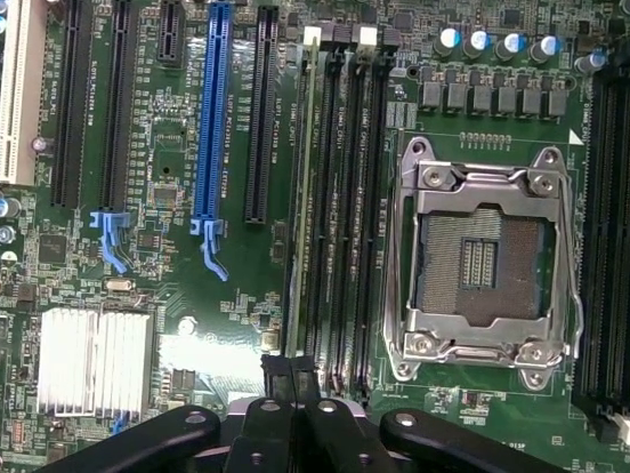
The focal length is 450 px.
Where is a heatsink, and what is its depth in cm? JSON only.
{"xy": [94, 373], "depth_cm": 18.5}
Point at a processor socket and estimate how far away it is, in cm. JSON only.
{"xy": [482, 290], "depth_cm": 18.7}
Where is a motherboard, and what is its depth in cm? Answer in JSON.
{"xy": [249, 142], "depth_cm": 19.2}
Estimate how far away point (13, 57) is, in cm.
18.2
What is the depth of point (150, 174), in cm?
19.4
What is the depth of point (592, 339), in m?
0.185
